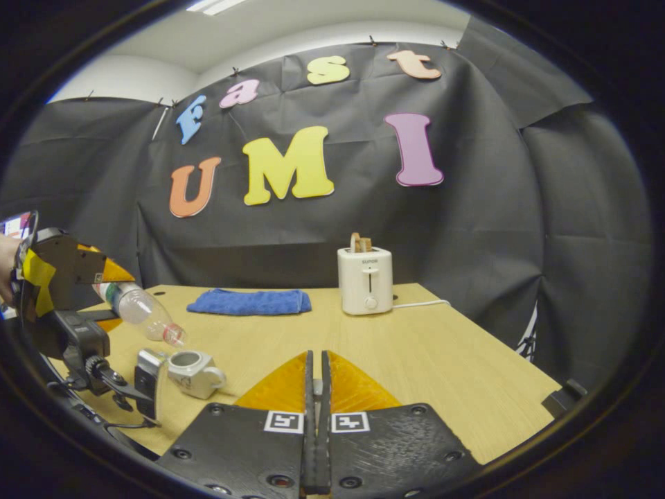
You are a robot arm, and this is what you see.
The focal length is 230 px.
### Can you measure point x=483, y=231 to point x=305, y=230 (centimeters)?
63.5 cm.

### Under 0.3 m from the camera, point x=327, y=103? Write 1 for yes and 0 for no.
0

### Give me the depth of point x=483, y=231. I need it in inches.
26.0 in.

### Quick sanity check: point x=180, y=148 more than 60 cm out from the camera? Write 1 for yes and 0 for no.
1

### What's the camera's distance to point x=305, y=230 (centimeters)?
82.5 cm.

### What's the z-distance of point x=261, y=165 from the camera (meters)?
0.863 m.

